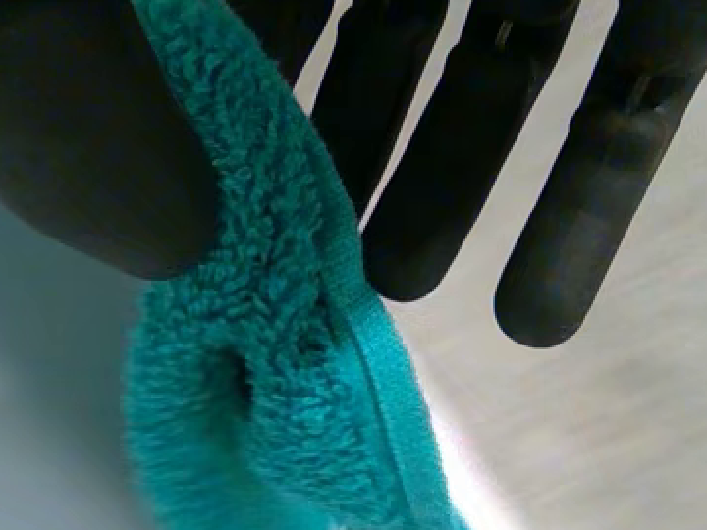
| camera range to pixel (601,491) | 0.63 m |
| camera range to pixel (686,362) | 0.60 m |
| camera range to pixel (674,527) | 0.62 m |
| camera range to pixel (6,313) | 0.31 m |
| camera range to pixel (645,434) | 0.62 m |
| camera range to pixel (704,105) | 0.59 m |
